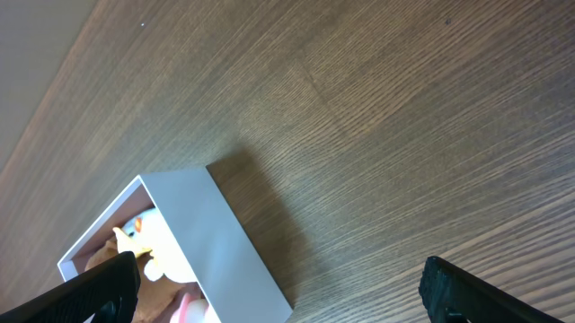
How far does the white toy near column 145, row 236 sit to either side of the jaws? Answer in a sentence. For the fingers to line up with the white toy near column 145, row 236, the hand should shift 14.9 centimetres left.
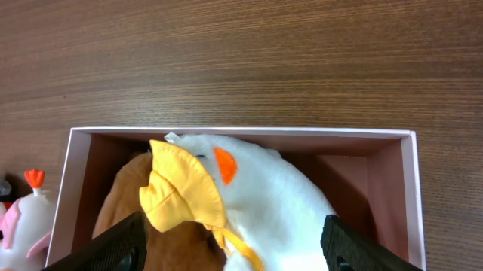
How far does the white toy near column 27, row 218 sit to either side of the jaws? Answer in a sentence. For the fingers to line up with the white toy near column 27, row 218, the hand should shift 18.9 centimetres left.
